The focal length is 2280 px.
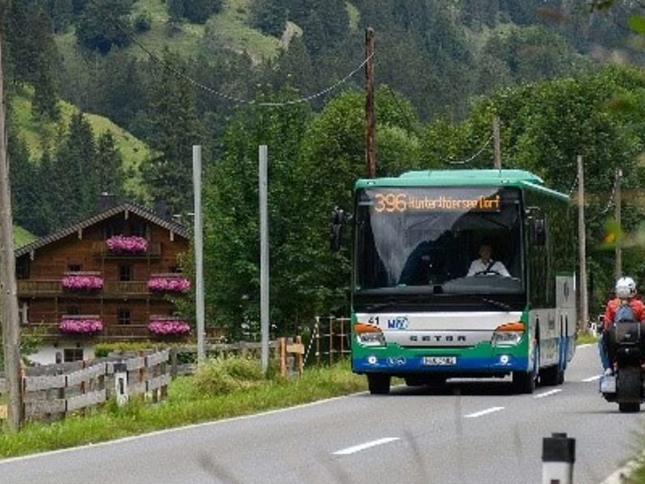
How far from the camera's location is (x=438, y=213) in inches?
1119

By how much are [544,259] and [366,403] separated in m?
4.04

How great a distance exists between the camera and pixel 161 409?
2593 centimetres

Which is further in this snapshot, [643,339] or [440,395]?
[440,395]

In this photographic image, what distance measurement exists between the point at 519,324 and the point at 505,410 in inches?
128

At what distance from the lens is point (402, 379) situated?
36.5m

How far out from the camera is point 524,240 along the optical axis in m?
28.6

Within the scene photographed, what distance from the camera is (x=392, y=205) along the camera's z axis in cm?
2877

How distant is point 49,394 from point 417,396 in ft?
15.4

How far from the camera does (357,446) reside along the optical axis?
62.4ft

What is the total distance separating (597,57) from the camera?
19.1 ft

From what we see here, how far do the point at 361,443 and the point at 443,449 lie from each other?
1.09 metres

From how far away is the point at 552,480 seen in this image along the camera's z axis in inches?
325

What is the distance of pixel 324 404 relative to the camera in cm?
2810

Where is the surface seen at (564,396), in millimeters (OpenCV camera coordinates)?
(3072, 1961, 28873)

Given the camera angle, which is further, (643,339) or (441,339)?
(441,339)

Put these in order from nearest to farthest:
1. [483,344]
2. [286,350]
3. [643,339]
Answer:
[643,339]
[483,344]
[286,350]

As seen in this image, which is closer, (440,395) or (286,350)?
(440,395)

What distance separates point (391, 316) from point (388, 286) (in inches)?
15.5

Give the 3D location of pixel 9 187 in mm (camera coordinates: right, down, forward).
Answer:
(-3658, -631, 26693)

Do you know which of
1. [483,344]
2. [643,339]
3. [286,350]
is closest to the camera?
[643,339]

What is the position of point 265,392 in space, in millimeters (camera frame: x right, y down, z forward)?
(-750, 1966, 29799)

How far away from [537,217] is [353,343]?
2941mm
